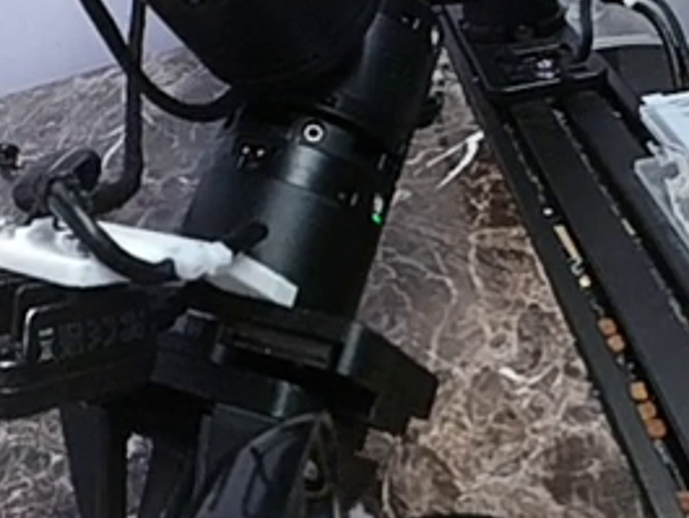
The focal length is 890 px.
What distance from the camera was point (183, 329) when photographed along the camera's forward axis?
21.9cm

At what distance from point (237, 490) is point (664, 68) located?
18.04 inches

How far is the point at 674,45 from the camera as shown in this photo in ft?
1.628

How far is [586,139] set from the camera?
1.445ft

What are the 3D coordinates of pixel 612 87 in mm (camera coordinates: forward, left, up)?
(480, -149, 98)

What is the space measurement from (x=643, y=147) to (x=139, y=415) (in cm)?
29.5

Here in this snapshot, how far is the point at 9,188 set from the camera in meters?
0.542

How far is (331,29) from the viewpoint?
8.50 inches

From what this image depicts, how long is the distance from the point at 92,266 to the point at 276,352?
5.8cm

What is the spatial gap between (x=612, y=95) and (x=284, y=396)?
1.094 ft

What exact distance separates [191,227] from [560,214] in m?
0.200

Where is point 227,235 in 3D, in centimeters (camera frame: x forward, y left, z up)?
(23.5, 3.1, 0.6)

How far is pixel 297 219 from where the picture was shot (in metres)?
0.236

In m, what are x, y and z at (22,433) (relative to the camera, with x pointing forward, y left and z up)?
(0.339, 0.131, -0.068)

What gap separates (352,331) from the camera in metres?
0.212

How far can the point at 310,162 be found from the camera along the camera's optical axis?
0.239 m

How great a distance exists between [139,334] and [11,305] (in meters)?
0.030

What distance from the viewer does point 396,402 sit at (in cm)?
23.3
